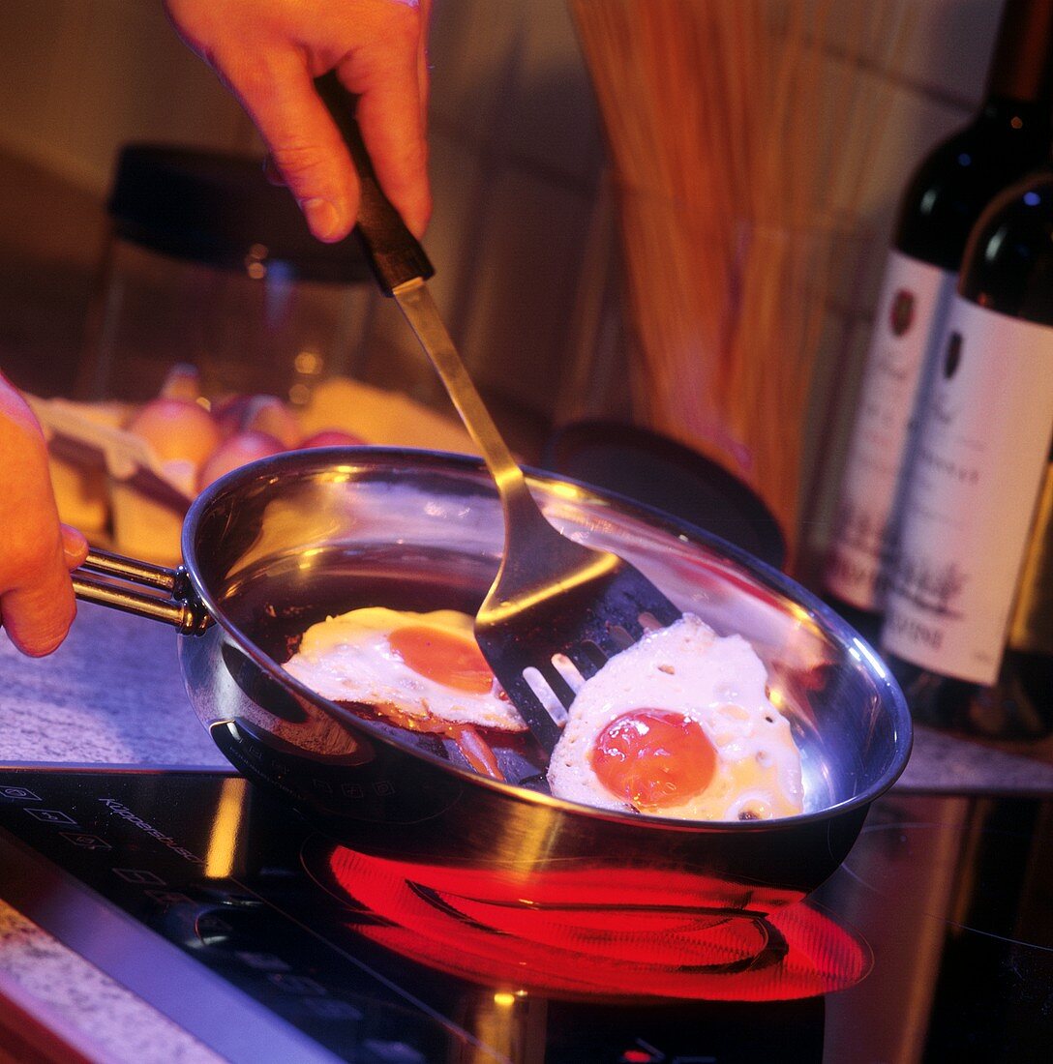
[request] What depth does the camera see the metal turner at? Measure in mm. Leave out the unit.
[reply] 786
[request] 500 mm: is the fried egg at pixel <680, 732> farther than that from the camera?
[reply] yep
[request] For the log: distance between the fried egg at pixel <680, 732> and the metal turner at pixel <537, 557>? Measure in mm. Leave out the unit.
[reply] 89
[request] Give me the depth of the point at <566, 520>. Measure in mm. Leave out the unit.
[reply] 813
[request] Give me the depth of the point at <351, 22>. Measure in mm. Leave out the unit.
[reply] 751
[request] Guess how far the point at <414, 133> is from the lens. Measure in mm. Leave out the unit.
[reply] 779
